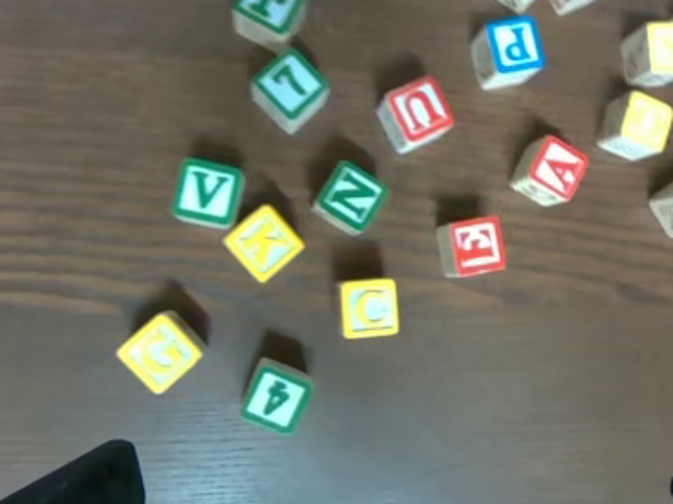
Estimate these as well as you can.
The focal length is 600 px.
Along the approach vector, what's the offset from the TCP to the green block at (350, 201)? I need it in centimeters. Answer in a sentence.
Counting only the direction the gripper points, the green block at (350, 201) is ahead of the jaw tips by 23 cm.
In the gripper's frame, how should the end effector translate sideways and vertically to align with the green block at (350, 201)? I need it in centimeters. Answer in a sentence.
The in-plane displacement from the gripper axis to the green block at (350, 201) amounts to 3 cm to the left and 4 cm down.
